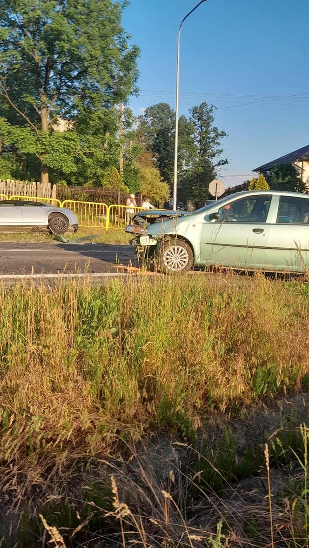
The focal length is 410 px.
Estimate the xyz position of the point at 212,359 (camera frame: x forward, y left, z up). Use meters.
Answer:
(3.09, -0.44, -0.64)

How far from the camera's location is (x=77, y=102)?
2497 centimetres

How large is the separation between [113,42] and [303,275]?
2422 cm

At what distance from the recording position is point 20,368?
265 cm

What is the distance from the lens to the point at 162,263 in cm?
680

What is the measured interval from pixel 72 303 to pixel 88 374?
904 mm

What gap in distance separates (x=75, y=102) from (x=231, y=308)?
80.1 feet

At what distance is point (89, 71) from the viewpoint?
24156 millimetres

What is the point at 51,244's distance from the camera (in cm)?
1278

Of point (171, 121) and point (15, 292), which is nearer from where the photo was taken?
point (15, 292)

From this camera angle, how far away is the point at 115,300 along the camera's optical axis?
3.76 m

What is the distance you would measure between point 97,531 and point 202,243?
5.63 meters

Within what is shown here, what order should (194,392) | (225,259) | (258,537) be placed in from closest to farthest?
1. (258,537)
2. (194,392)
3. (225,259)

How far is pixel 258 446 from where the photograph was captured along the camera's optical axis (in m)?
2.45

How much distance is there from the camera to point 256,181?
108ft

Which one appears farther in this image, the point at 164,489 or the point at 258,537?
the point at 164,489

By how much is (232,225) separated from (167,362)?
4503 mm

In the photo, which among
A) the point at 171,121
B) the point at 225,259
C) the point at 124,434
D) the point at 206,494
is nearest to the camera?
the point at 206,494

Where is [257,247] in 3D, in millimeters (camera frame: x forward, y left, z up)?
(6918, -1713, 435)

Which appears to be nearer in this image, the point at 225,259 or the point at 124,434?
the point at 124,434

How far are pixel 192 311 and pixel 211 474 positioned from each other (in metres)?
1.69

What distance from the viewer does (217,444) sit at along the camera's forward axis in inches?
92.7

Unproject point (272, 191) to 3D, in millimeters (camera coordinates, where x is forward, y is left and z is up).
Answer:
(7086, -2010, 1409)
